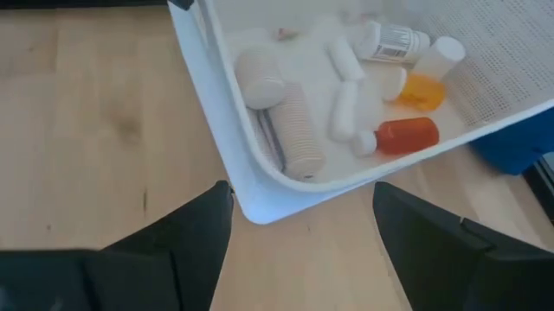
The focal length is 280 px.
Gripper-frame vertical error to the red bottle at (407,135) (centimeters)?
down by 4 centimeters
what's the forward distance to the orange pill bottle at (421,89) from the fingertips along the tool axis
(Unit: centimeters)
29 centimeters
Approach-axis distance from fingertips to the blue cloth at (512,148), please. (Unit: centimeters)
22 centimeters
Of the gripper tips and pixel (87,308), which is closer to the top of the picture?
the gripper tips
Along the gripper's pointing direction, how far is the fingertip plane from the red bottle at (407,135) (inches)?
9 inches
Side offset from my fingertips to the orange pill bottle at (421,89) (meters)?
right by 0.19 meters
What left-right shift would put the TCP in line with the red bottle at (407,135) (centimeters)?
right by 15 centimeters
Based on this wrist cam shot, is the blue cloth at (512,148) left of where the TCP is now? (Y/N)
N
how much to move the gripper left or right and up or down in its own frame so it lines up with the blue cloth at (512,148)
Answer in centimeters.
right by 27 centimeters, down by 5 centimeters
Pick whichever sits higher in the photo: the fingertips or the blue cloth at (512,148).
the blue cloth at (512,148)
